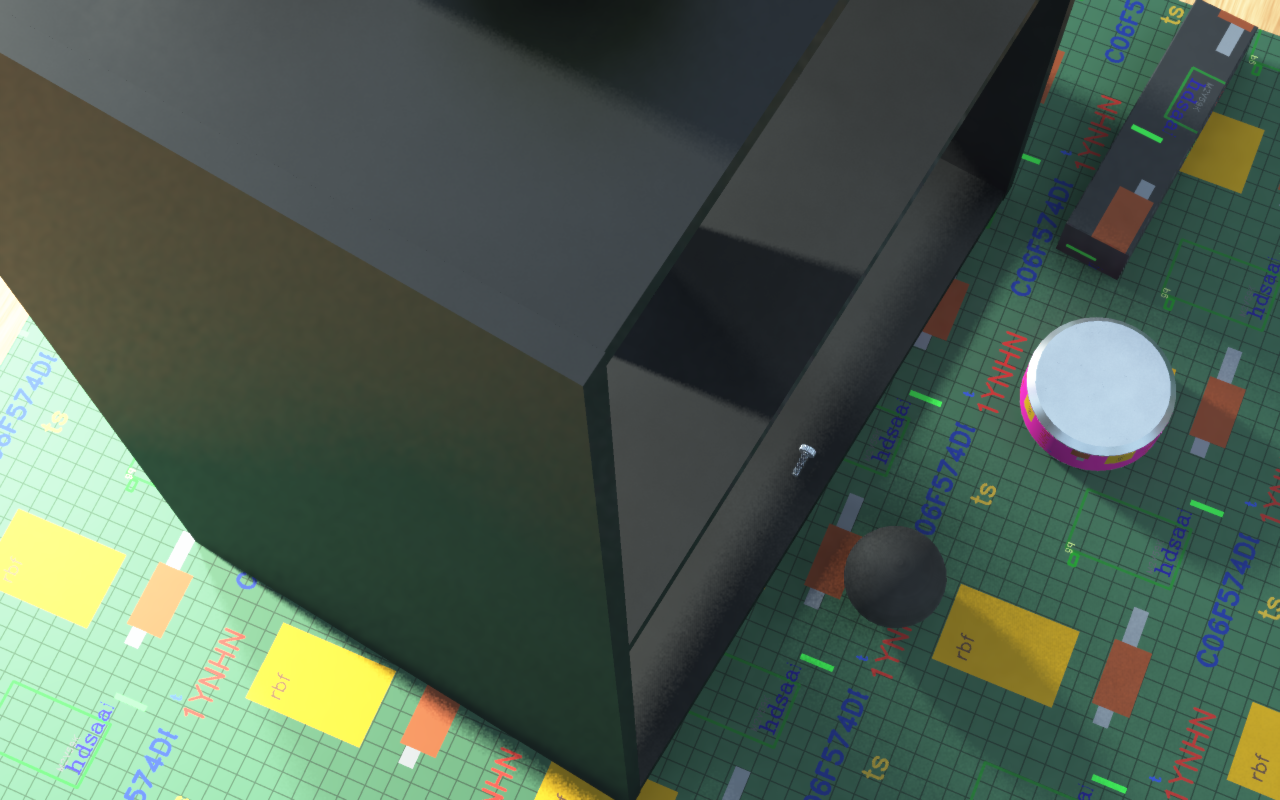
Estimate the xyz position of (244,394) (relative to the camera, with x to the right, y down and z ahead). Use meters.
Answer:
(-0.148, -0.002, 0.786)

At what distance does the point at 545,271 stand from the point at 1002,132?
2.304 ft

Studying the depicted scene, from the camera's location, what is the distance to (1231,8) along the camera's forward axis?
2116 mm

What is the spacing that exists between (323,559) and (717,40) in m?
0.494

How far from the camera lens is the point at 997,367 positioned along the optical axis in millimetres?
1236

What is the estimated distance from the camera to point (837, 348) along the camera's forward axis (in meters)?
1.230

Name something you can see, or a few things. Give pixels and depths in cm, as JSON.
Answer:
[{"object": "box", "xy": [1156, 139], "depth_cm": 124.7}, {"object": "can", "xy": [1097, 394], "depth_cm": 119.2}]

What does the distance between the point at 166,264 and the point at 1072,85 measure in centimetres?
76.6

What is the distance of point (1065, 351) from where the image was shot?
3.942 feet

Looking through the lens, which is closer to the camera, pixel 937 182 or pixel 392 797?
pixel 392 797

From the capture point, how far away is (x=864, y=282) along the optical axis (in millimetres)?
1245

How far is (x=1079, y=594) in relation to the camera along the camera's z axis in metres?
1.187

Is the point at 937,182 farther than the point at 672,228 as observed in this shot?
Yes

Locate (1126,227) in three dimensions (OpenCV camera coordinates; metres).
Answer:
(0.285, -0.101, 1.227)

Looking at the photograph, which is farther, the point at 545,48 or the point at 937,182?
the point at 937,182

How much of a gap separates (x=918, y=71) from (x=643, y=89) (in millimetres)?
386

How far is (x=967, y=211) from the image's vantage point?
1.260 meters

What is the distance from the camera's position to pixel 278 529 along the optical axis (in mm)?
1006
